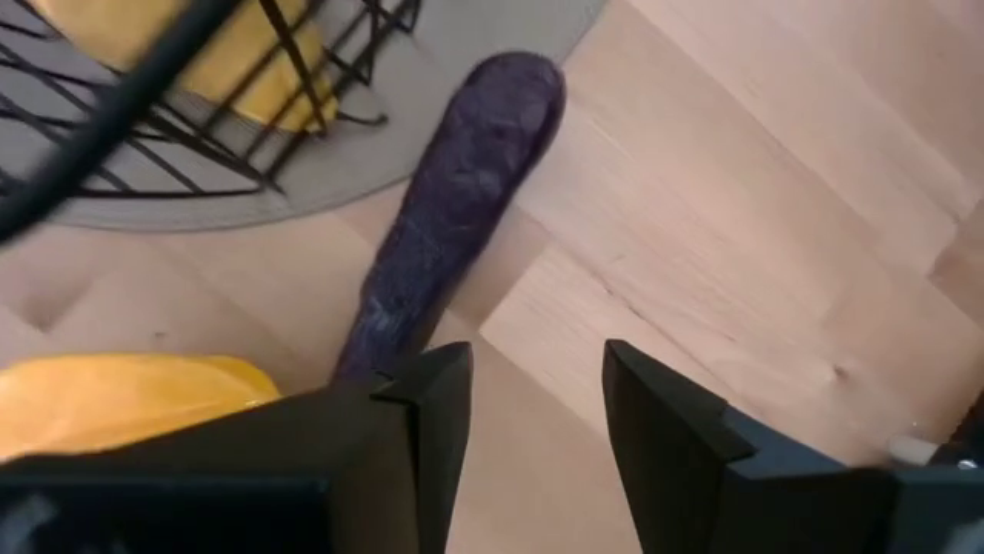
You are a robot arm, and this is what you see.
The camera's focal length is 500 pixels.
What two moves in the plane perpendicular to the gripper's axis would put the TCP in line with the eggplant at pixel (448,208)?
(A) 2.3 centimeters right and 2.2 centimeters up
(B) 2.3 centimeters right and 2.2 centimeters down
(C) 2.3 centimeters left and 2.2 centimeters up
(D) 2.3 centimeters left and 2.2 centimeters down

C

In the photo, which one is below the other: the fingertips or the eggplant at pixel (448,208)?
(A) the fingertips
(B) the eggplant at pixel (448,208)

A

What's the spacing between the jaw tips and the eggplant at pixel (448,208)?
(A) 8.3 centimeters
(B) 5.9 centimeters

B

